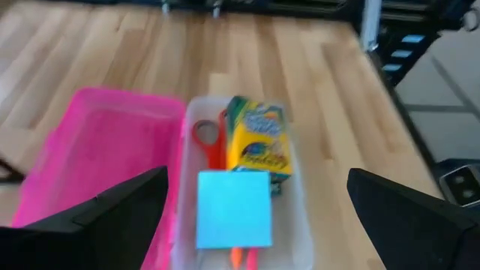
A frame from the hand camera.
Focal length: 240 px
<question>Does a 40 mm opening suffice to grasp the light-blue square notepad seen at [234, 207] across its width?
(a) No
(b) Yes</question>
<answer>a</answer>
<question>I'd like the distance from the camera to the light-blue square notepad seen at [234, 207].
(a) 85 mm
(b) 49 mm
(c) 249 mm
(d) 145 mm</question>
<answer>c</answer>
